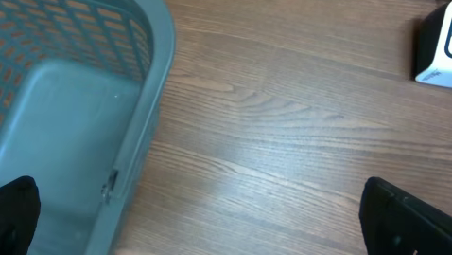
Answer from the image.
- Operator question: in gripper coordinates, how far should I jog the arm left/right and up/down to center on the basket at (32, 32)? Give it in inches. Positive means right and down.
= -8.8, 1.9
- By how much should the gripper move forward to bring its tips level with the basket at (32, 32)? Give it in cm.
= 34.1
